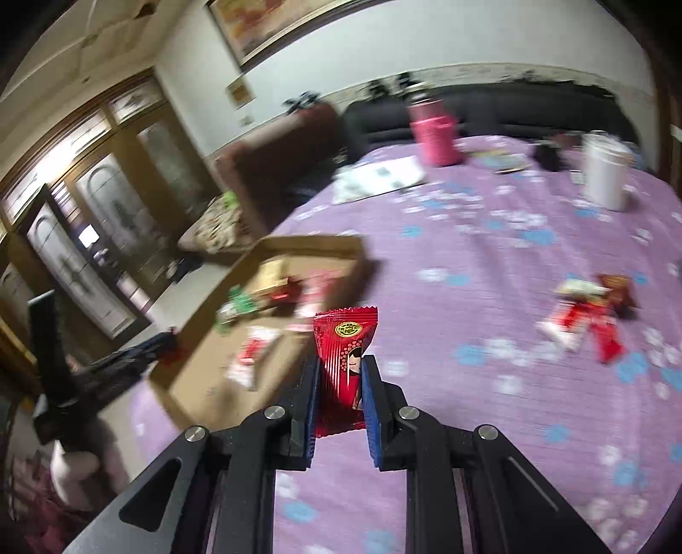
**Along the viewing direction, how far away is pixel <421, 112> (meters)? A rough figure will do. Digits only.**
0.41

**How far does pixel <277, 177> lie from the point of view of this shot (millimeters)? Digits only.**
1371

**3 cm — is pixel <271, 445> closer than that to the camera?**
No

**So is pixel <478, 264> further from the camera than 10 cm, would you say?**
Yes

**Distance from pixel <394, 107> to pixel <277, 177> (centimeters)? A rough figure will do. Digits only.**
81

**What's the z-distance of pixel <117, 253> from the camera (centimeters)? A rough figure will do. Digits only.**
211

